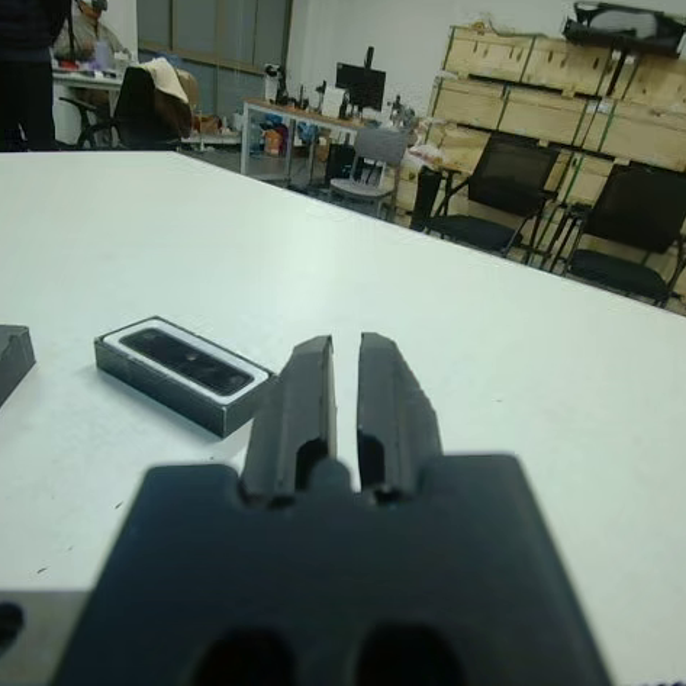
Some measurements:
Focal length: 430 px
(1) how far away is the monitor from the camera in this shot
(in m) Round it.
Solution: Approx. 3.7 metres
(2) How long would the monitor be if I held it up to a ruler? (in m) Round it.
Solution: Approx. 0.4 metres
